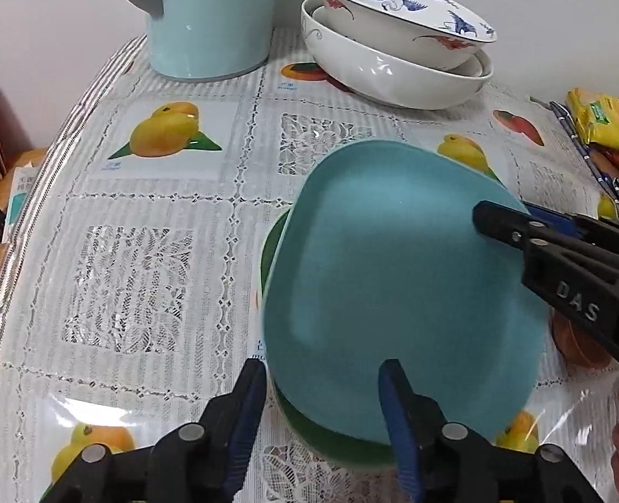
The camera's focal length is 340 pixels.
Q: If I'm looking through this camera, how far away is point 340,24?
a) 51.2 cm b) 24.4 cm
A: b) 24.4 cm
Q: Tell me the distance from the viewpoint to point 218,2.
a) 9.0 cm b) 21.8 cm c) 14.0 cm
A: b) 21.8 cm
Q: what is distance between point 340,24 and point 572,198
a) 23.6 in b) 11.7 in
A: b) 11.7 in
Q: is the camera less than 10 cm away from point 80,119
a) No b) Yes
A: a) No
